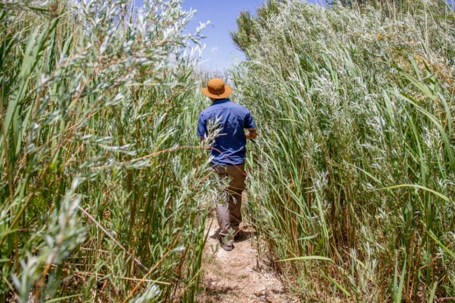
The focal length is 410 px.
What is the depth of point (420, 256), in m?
2.564
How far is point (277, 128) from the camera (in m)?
3.636
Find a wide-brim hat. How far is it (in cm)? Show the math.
Position in the image: (217, 89)
Edge pixels: (201, 88), (232, 90)
Span in pixels = √((232 - 201)² + (90 - 88)²) = 31 px
True span ≈ 32.7 cm
Distance from the camera = focal length × true span / span in pixels = 410 × 32.7 / 31 = 432.5 cm
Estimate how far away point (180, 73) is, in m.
2.131
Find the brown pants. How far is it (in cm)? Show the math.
Position in the image: (230, 200)
Edge pixels: (228, 244), (232, 165)
Span in pixels = √((232 - 228)² + (244 - 165)²) = 79 px
True span ≈ 82.7 cm
Distance from the camera = focal length × true span / span in pixels = 410 × 82.7 / 79 = 429.2 cm
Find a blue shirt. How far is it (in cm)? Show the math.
Position in the image: (228, 130)
Edge pixels: (222, 99), (232, 164)
Span in pixels = √((232 - 222)² + (164 - 99)²) = 66 px
True span ≈ 67.3 cm
Distance from the camera = focal length × true span / span in pixels = 410 × 67.3 / 66 = 418.1 cm
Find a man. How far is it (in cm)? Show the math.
Position in the image: (227, 153)
Edge pixels: (221, 79), (231, 250)
Span in pixels = √((231 - 221)² + (250 - 79)²) = 171 px
True span ≈ 176.7 cm
Distance from the camera = focal length × true span / span in pixels = 410 × 176.7 / 171 = 423.7 cm
